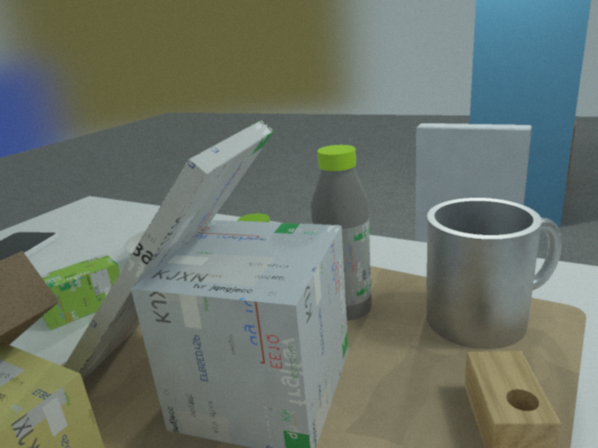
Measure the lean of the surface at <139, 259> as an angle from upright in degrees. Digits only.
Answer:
0
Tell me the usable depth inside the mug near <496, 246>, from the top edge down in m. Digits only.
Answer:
0.09
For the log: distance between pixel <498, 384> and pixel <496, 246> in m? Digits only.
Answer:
0.09
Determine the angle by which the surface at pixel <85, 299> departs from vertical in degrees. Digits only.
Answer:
0
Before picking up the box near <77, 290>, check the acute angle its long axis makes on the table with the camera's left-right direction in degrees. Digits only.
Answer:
40
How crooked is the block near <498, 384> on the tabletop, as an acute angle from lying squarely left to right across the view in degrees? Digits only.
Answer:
85
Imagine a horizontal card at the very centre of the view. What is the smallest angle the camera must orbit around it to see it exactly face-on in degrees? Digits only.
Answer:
67
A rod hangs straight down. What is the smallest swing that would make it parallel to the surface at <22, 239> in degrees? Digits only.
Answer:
90
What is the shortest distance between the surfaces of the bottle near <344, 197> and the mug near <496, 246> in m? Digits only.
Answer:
0.05
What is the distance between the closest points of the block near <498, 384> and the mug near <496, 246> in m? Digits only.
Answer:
0.04
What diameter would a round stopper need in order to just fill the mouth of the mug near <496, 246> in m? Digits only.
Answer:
0.07
